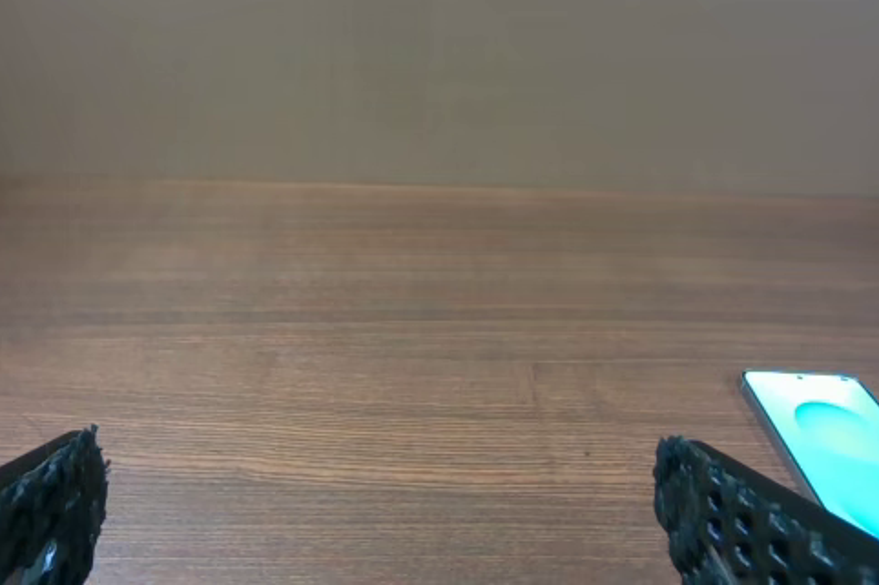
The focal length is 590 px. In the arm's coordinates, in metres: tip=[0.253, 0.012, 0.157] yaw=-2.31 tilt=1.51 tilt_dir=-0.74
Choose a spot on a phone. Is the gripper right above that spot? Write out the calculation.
Phone: at (863, 472)
Spot straight below the gripper: below the picture
Error right in the picture ≈ 0.245 m
Error up in the picture ≈ 0.142 m
Picture right, in the arm's axes = (cos(yaw), sin(yaw)) = (cos(-2.31), sin(-2.31)) = (-0.674, -0.739)
Picture up, in the arm's axes = (-sin(yaw), cos(yaw)) = (0.739, -0.674)
Move = error right × picture right + error up × picture up = 0.245 × (-0.674, -0.739) + 0.142 × (0.739, -0.674) = (-0.060, -0.277) m
New position = tip + move = (0.253, 0.012) + (-0.060, -0.277) = (0.193, -0.265) m
Distance to move = √((-0.060)² + (-0.277)²) = 0.283 m
Lined up (within 0.02 m)? 0.283 ≥ 0.02, so no
